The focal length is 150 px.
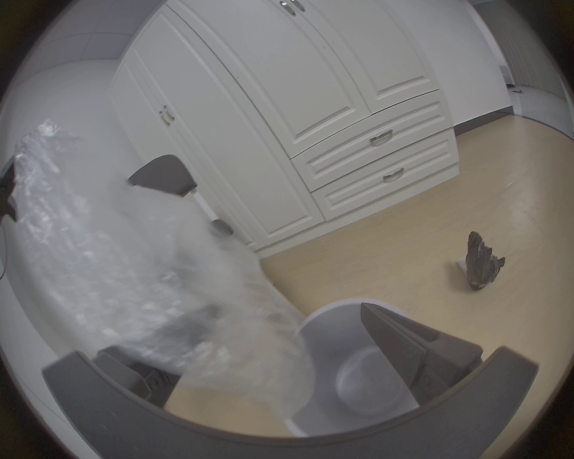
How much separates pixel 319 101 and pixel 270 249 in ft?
2.766

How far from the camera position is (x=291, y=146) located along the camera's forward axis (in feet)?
2.064

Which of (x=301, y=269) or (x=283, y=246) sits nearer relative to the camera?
(x=301, y=269)

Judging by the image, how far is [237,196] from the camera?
0.808 m

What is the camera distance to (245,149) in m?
0.662

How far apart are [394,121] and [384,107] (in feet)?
0.237

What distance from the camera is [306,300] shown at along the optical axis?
0.586 m

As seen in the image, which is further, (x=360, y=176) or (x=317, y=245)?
(x=317, y=245)

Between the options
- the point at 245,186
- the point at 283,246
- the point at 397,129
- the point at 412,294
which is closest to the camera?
the point at 412,294

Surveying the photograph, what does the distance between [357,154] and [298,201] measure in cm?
35.5

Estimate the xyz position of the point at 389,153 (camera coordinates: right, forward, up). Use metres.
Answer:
(0.450, 0.564, 0.334)

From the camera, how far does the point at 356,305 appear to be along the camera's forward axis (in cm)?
23.3

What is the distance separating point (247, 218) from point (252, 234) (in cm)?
11.0

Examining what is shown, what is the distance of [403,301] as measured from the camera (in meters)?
0.365

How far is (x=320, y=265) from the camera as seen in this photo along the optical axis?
0.708 meters

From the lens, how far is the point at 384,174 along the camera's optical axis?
0.623 meters

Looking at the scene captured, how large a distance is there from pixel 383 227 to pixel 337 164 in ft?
1.158

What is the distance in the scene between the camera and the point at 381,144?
54.9 cm

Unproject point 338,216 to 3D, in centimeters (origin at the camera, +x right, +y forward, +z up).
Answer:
(27.1, 80.0, 6.9)

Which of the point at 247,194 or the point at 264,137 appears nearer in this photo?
the point at 264,137

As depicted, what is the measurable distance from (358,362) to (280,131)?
0.845m

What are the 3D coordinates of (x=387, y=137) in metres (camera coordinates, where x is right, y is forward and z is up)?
(0.420, 0.524, 0.391)

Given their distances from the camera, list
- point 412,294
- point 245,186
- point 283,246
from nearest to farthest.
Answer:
point 412,294 < point 245,186 < point 283,246
